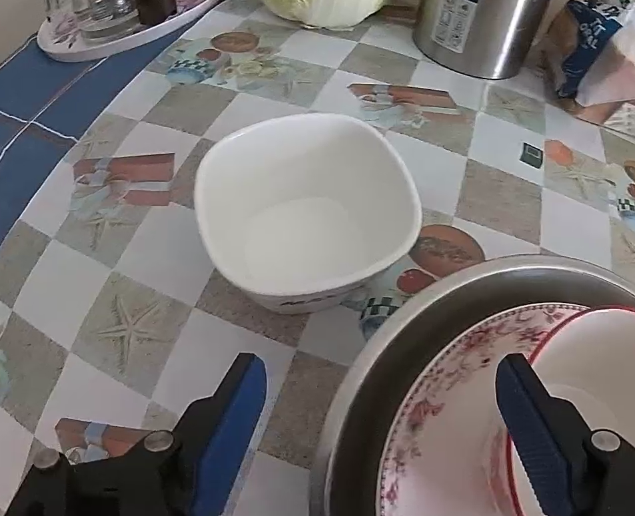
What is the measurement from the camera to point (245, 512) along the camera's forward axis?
183 mm

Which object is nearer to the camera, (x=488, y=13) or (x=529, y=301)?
(x=529, y=301)

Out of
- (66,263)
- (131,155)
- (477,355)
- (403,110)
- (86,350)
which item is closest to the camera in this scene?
(477,355)

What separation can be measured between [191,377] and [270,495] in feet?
0.257

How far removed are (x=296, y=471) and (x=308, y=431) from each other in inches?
0.92

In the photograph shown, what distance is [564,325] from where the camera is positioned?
0.131 m

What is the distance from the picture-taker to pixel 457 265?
255 mm

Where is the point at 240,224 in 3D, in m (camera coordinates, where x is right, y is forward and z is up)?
(-0.049, 0.255, 0.021)

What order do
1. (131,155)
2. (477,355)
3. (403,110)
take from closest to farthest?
(477,355), (131,155), (403,110)

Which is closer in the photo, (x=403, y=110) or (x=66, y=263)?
(x=66, y=263)

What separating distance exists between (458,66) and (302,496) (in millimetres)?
389

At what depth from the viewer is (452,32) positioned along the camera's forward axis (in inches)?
13.18

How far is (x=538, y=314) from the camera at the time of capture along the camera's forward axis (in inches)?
7.02

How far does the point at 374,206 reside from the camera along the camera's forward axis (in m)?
0.239

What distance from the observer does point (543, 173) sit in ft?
0.971

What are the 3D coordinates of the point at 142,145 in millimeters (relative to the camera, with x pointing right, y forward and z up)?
(-145, 304, 90)

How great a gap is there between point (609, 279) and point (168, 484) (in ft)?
0.735

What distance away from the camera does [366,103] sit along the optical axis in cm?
32.8

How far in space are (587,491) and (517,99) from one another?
1.247 ft

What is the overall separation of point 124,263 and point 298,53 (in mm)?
254

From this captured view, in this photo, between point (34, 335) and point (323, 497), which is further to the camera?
point (34, 335)

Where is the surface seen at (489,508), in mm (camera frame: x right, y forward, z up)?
(78, 158, -122)

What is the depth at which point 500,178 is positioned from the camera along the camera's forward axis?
0.292 meters
